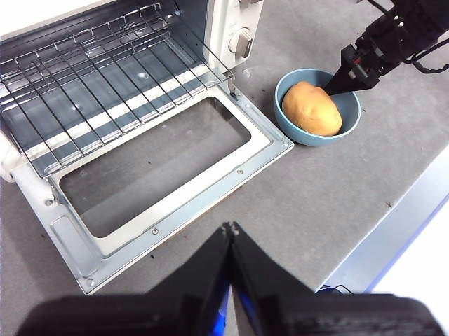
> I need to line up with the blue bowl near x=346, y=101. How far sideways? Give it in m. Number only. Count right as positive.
0.168
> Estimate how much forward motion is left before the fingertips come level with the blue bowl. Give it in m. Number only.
0.361
